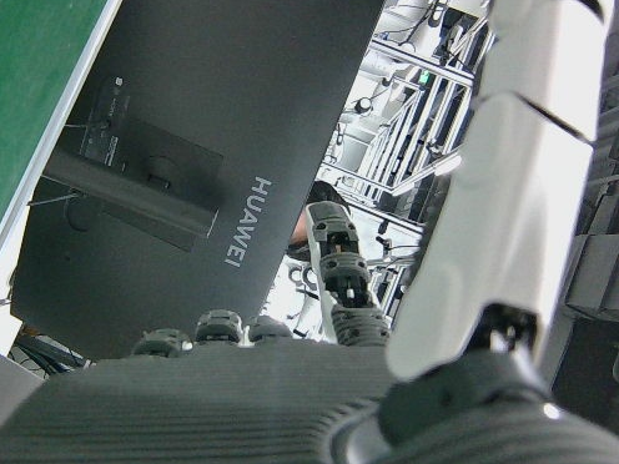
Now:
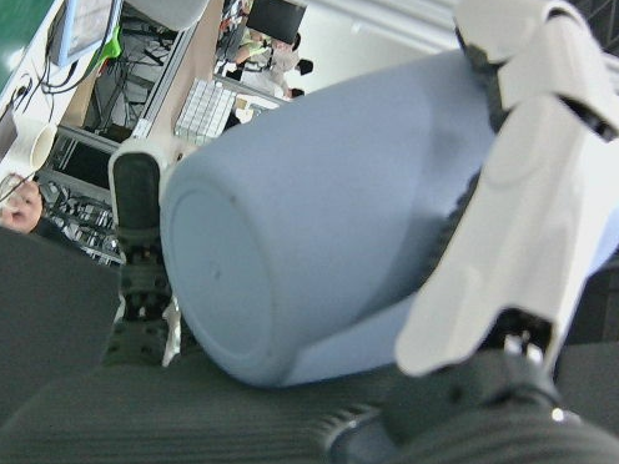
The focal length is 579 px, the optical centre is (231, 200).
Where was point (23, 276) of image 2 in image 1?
out of view
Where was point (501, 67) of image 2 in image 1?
on the gripper
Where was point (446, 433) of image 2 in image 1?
on the gripper
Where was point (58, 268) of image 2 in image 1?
out of view
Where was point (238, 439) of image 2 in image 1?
on the gripper
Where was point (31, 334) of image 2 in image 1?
[234, 43]
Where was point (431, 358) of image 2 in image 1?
on the gripper
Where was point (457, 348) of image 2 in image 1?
on the gripper
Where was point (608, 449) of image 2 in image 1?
on the gripper
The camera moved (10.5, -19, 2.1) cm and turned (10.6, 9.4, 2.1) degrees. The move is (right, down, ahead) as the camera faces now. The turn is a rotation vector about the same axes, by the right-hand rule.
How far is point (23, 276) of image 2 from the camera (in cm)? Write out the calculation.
Same point in image 1: out of view, so can't triangulate
Depth by eye: about 61.1 cm
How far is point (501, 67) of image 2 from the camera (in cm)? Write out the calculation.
Same point in image 1: it moves with the camera, so can't triangulate
Depth by eye: about 10.0 cm
